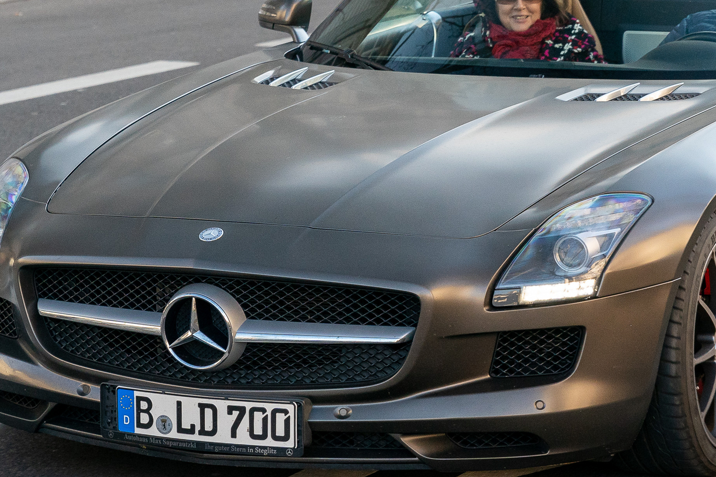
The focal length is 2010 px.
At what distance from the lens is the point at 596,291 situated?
4.62 metres

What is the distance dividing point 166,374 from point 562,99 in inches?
55.6

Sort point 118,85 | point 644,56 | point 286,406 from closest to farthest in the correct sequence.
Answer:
1. point 286,406
2. point 644,56
3. point 118,85

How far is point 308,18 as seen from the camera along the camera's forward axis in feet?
21.7

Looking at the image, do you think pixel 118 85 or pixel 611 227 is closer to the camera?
pixel 611 227

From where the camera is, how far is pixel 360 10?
6.37m

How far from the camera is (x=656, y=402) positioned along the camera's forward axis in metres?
4.87

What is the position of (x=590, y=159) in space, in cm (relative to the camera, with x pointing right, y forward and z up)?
(58, 496, 19)

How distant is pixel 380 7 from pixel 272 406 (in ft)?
6.69

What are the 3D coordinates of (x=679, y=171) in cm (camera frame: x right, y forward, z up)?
(79, 494, 17)

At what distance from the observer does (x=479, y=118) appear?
17.4 feet

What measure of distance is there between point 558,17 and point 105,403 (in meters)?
1.98

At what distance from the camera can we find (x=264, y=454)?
4671 mm

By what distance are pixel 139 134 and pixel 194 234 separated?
31.1 inches

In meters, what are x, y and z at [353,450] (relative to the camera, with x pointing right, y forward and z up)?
(-0.01, 4.69, -0.49)

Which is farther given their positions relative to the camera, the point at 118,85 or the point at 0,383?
the point at 118,85

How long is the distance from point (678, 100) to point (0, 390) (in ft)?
6.41

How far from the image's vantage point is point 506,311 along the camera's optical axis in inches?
180

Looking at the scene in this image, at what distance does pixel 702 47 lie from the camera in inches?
230

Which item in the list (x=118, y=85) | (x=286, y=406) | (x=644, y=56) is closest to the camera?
(x=286, y=406)

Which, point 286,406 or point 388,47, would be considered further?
point 388,47

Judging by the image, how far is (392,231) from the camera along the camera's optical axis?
4.67 m

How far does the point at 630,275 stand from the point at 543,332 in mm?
250
